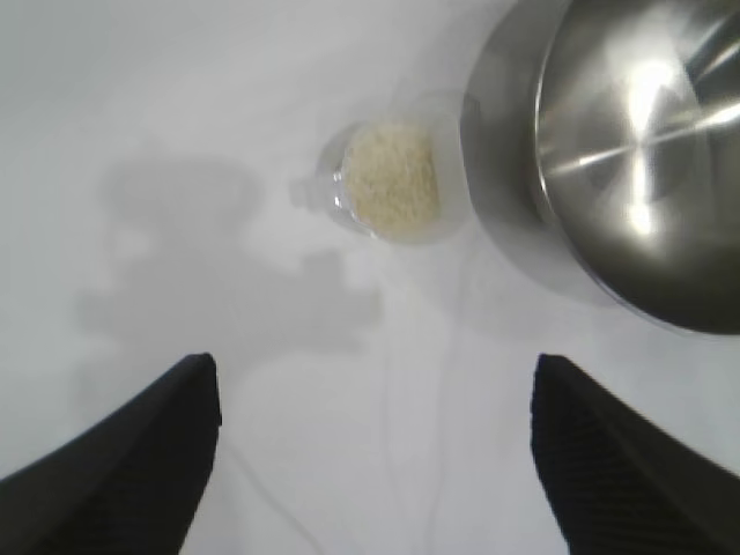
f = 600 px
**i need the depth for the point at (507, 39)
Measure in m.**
0.365

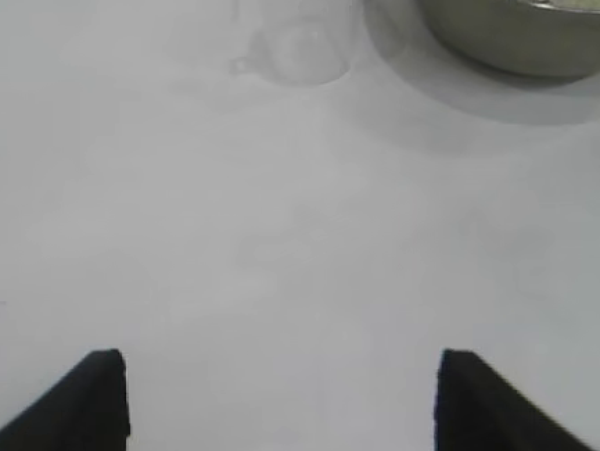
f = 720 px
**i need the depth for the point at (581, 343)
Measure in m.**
0.364

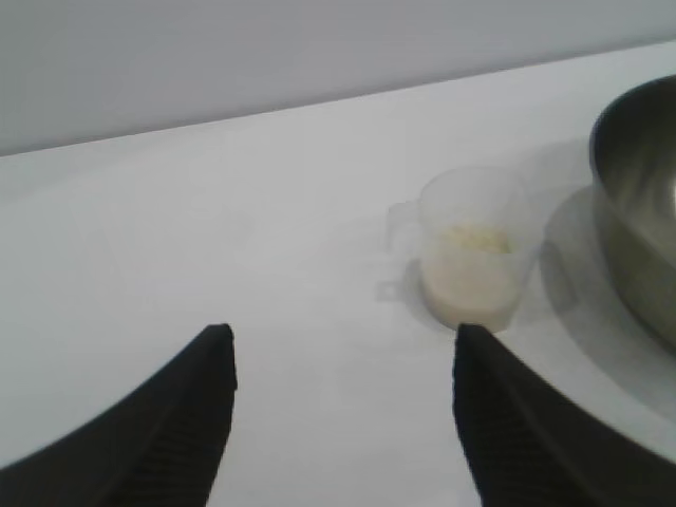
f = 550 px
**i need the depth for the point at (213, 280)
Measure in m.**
0.363

